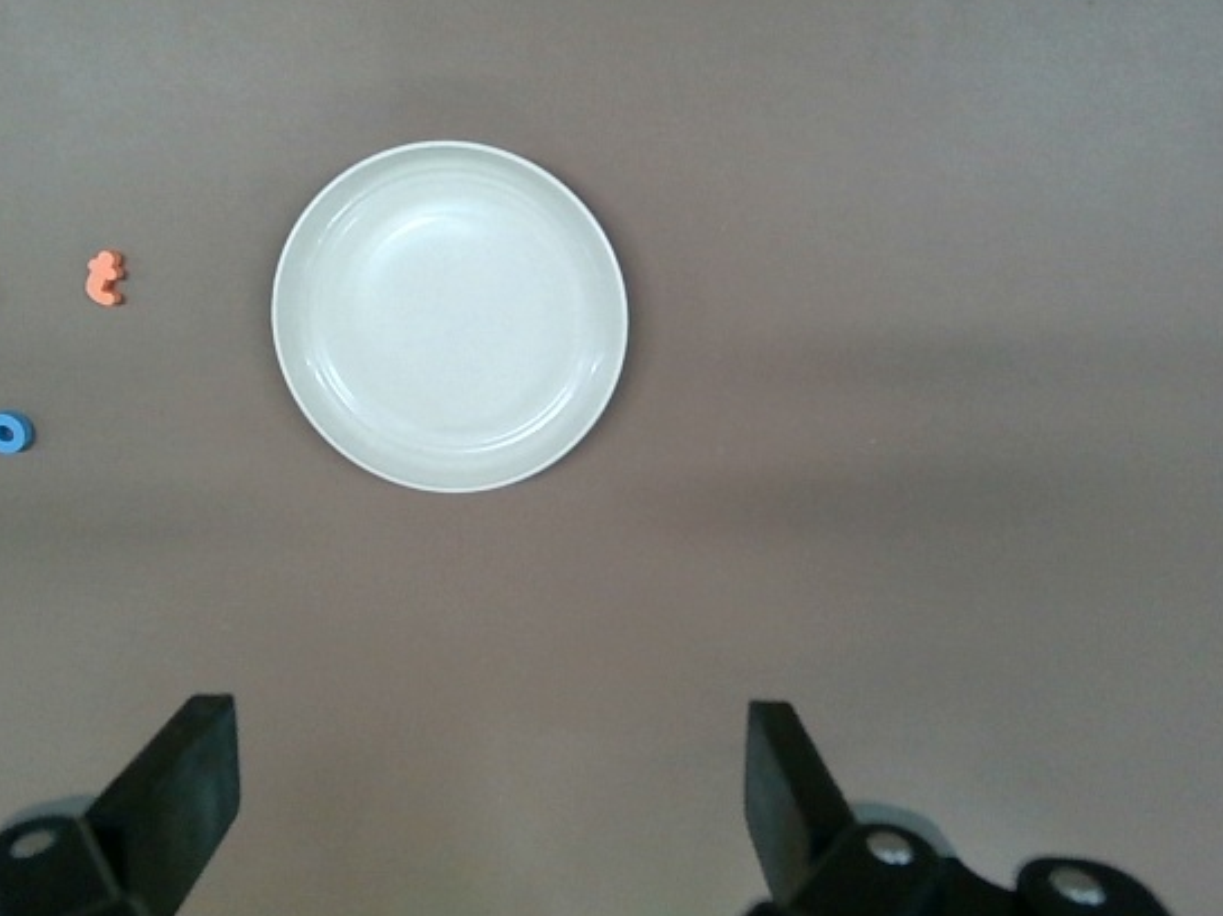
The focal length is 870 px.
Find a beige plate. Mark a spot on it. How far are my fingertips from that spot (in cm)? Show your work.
Where the fingertips would meet: pixel (499, 719), depth ≈ 16.4 cm
Beige plate: pixel (451, 312), depth ≈ 50.2 cm
Ahead = object depth − fingertip depth = 50.2 − 16.4 = 33.8 cm
Right of the fingertips ≈ -5.0 cm
Down from the fingertips ≈ -11.3 cm
Total distance = √(ahead² + right² + down²) = √(33.8² + (-5.0)² + (-11.3)²) = 36.0 cm
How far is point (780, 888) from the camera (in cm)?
12.5
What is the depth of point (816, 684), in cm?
57.3
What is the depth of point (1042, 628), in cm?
56.1
